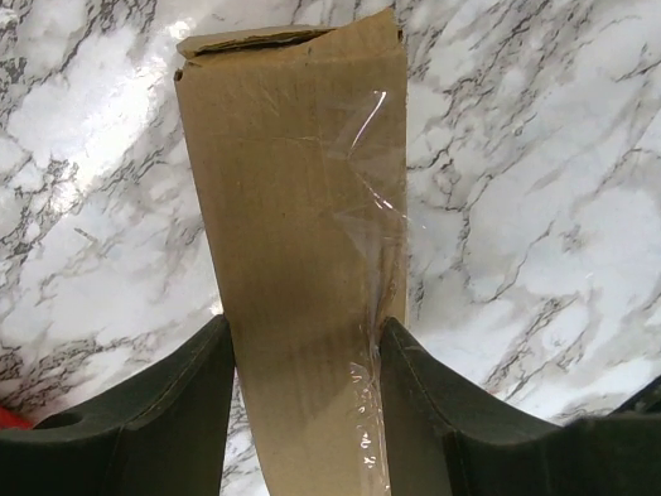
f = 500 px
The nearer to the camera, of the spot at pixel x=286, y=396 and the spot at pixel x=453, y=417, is the spot at pixel x=453, y=417.
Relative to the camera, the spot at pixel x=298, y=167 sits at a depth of 12 cm.
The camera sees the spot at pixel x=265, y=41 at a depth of 11 cm.
